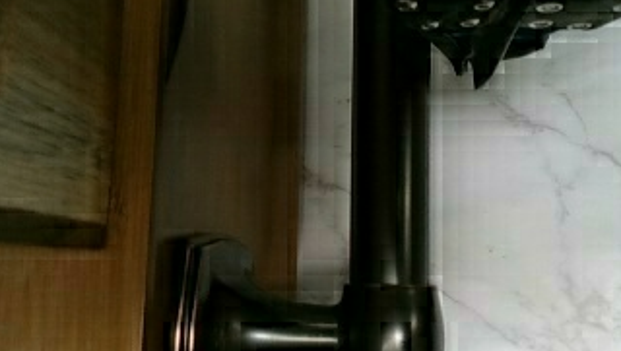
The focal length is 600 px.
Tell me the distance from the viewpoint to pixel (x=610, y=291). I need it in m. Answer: 0.204 meters, roughly.
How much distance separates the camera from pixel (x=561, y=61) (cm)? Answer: Approximately 21.9 centimeters.
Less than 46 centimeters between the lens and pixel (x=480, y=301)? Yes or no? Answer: yes
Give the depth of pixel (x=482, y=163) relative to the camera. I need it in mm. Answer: Around 220 millimeters.
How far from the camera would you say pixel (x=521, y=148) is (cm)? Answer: 21.8 centimeters, roughly.
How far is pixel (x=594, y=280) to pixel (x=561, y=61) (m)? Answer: 0.081 meters
